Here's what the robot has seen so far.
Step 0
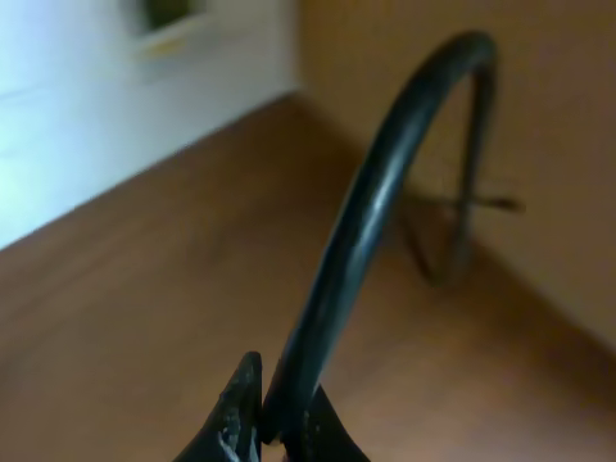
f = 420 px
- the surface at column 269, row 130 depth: 66cm.
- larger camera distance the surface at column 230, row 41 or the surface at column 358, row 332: The surface at column 230, row 41.
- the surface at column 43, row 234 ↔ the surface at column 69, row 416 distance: 26cm.
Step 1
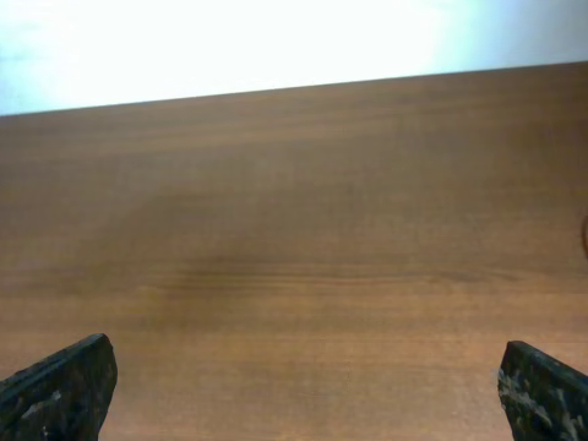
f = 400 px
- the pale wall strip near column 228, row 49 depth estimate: 70cm.
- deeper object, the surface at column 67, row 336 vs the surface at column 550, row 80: The surface at column 550, row 80.
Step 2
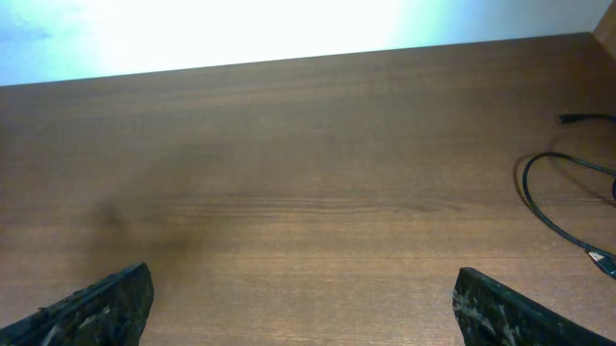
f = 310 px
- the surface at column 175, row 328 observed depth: 42cm.
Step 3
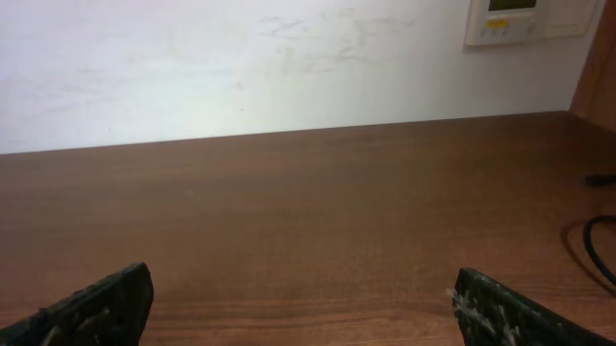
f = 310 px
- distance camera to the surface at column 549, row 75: 59cm.
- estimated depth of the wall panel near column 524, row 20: 53cm.
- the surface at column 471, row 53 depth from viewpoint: 57cm.
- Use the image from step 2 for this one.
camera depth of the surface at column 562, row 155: 50cm.
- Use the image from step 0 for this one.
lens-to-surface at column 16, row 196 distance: 50cm.
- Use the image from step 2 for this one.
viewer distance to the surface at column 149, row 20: 68cm.
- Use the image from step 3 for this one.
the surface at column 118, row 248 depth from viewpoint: 36cm.
